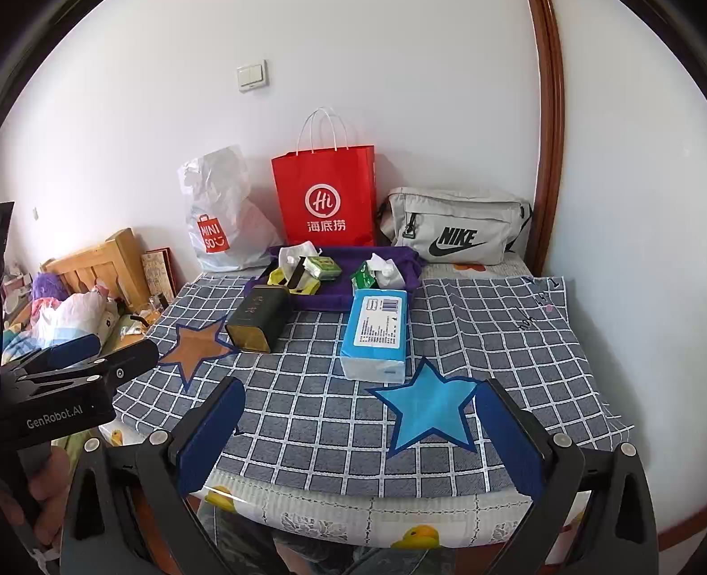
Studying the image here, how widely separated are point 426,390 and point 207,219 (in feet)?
1.97

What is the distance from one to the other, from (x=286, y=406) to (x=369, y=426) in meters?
0.12

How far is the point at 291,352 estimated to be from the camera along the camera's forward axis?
1.479 feet

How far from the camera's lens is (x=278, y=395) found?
376mm

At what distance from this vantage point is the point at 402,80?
552 millimetres

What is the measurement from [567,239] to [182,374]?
3.094 ft

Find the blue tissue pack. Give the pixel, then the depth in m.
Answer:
(378,336), 0.389 m

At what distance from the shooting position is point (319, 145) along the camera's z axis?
66.8 cm

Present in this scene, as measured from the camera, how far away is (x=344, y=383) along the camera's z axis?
39.1 centimetres

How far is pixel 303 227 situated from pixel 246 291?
0.748ft

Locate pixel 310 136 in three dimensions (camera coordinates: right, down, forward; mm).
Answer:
(-117, -405, 656)

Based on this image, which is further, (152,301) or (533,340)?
(152,301)

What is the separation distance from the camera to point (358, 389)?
1.243ft

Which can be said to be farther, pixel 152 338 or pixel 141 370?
pixel 152 338

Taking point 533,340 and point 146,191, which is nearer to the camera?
point 533,340

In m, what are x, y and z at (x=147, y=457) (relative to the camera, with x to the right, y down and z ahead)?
(-0.060, 0.048, 0.051)

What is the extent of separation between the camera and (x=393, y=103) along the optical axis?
590mm

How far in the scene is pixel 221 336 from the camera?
19.42 inches
